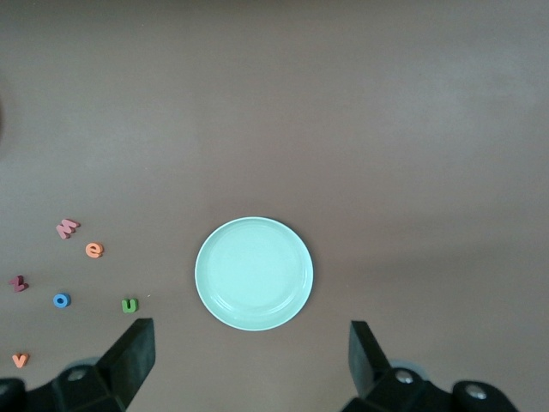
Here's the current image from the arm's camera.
How far is the blue plate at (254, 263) laterally from where the fingertips are? Roughly is fine. Tell me briefly.
=> Maybe 24 mm left.
How far back from the lens is the blue plate? Roughly is fine. Tell me briefly.
=> 572 mm from the camera.
